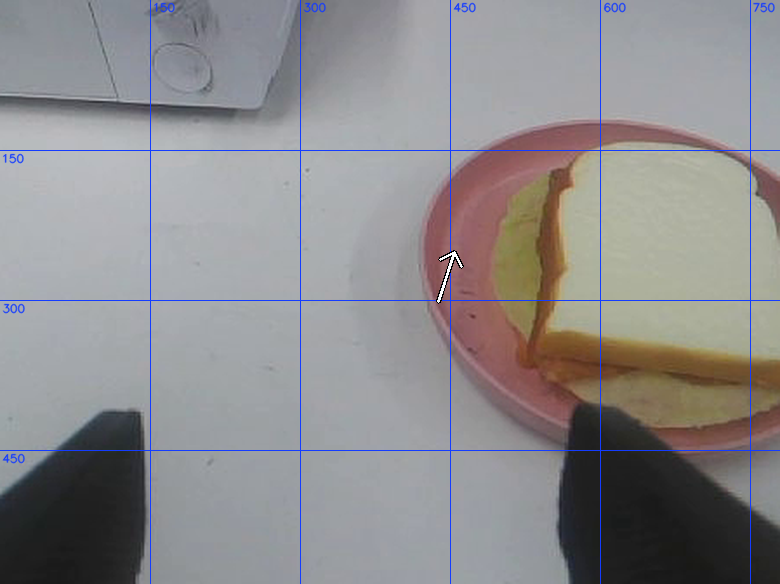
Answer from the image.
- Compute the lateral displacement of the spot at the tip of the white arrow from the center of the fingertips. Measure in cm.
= 6.2 to the right
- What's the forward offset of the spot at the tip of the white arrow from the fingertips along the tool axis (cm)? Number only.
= 32.9
